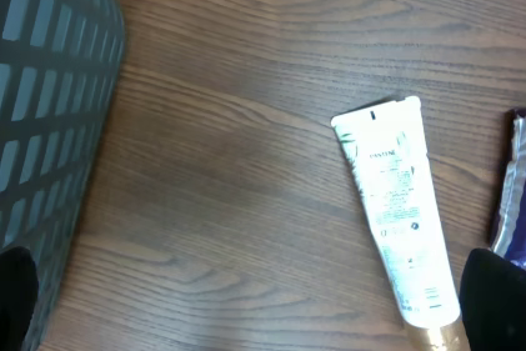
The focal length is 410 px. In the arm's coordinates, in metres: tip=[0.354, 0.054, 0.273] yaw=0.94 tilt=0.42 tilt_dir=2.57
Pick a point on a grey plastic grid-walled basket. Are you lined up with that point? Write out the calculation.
Grey plastic grid-walled basket: pixel (16, 93)
Going straight down, the gripper lands at: (249, 152)
Gap right in the picture ≈ -0.103 m
Gap up in the picture ≈ 0.045 m
Picture right, in the arm's axes = (cos(yaw), sin(yaw)) = (cos(0.94), sin(0.94)) = (0.590, 0.808)
Picture up, in the arm's axes = (-sin(yaw), cos(yaw)) = (-0.808, 0.590)
Move = gap right * picture right + gap up * picture up = -0.103 * (0.590, 0.808) + 0.045 * (-0.808, 0.590) = (-0.097, -0.057) m
Target = tip + move = (0.354, 0.054) + (-0.097, -0.057) = (0.257, -0.003) m
Distance to move = sqrt((-0.097)^2 + (-0.057)^2) = 0.113 m
Lined up (within 0.02 m)? 0.113 >= 0.02, so no
